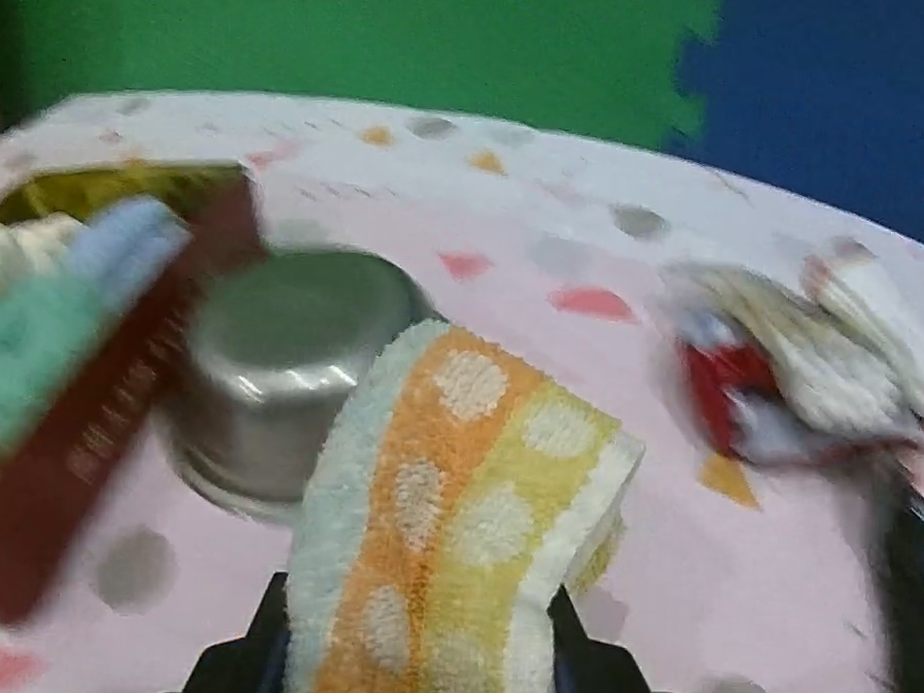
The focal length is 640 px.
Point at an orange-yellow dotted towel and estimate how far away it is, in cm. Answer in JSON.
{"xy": [467, 487], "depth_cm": 11.9}
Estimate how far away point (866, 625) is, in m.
0.169
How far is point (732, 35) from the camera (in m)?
0.314
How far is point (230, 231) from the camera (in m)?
0.284
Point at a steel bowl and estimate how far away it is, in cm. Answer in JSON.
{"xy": [284, 337], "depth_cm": 21.5}
